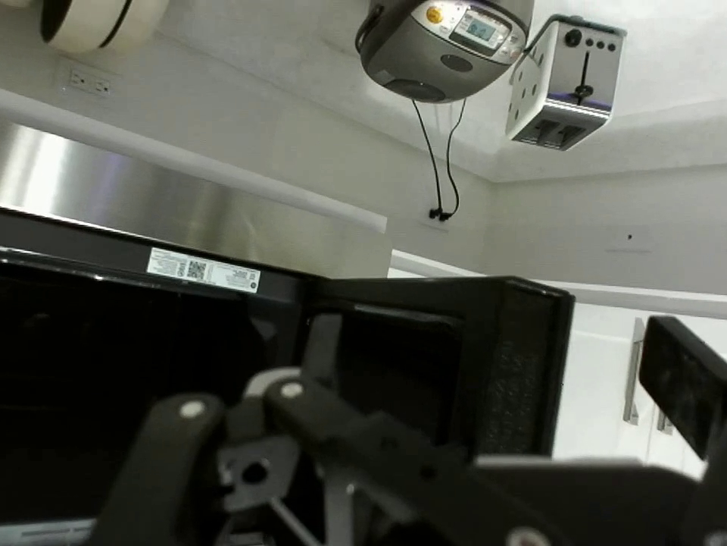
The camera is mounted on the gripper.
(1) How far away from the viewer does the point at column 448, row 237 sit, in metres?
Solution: 1.684 metres or so.
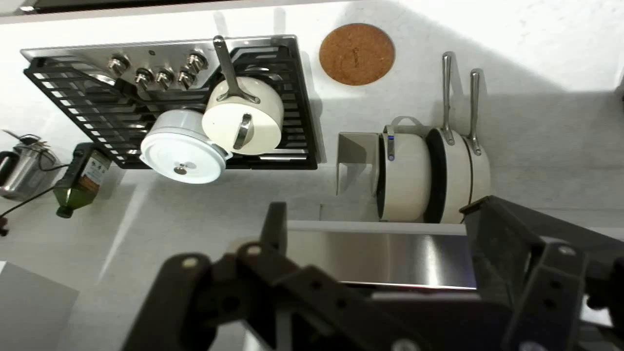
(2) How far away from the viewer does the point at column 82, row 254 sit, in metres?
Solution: 1.241 metres or so.
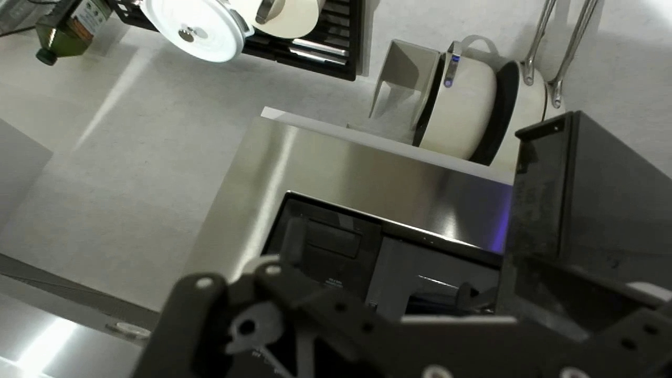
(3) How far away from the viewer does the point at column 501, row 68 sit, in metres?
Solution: 0.933 metres or so.
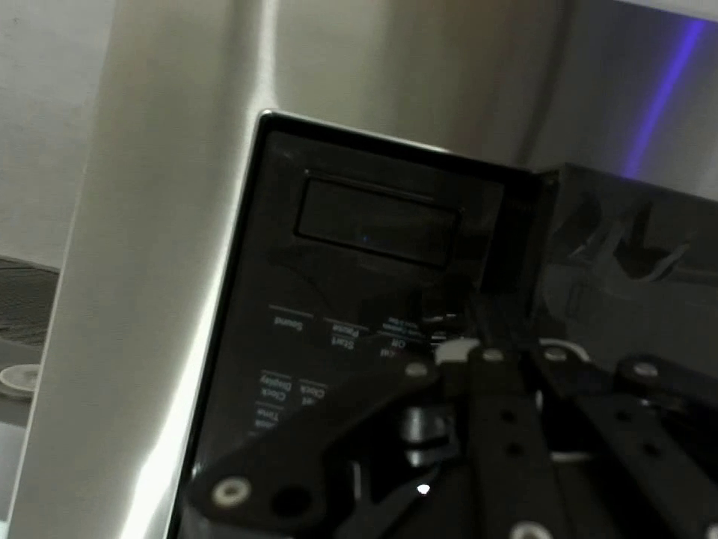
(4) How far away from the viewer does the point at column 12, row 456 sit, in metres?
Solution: 0.332 metres or so.
